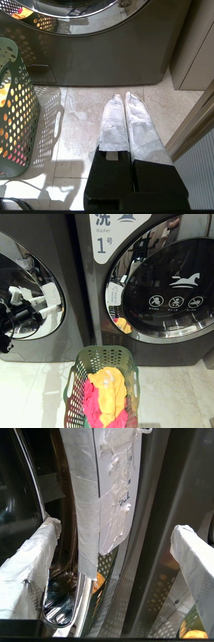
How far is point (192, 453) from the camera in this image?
20.3 centimetres

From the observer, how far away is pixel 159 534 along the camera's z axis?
264mm

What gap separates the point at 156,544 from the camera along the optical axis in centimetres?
27.4

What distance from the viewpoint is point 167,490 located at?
22.4 cm

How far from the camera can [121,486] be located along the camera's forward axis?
13.5 centimetres

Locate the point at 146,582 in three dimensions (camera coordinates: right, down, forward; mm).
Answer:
(64, 79, 324)

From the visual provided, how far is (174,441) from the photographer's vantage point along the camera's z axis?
19.2cm

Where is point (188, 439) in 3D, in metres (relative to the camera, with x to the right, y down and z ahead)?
(0.079, -0.093, 0.193)

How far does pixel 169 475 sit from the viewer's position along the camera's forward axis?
0.700 feet

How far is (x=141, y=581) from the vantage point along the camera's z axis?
1.056ft

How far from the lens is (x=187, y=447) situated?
197mm

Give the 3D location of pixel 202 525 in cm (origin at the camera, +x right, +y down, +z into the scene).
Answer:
(14.1, -1.4, 29.6)
